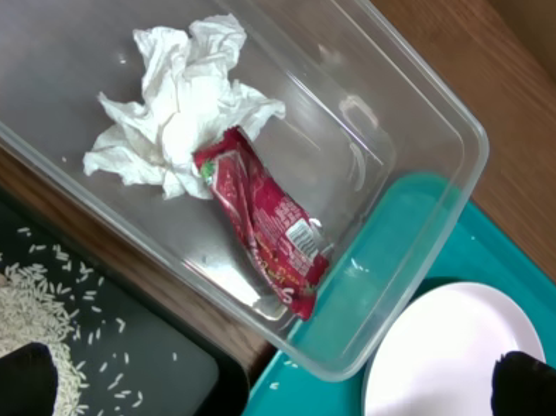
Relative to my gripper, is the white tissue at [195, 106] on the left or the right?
Left

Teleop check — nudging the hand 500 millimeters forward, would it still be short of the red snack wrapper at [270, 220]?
No

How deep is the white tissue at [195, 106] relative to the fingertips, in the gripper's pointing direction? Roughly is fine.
20 centimeters

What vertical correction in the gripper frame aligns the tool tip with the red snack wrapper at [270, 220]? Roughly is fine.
7 centimeters down

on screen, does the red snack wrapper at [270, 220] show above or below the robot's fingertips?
Above

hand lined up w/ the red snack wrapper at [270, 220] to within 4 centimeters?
No

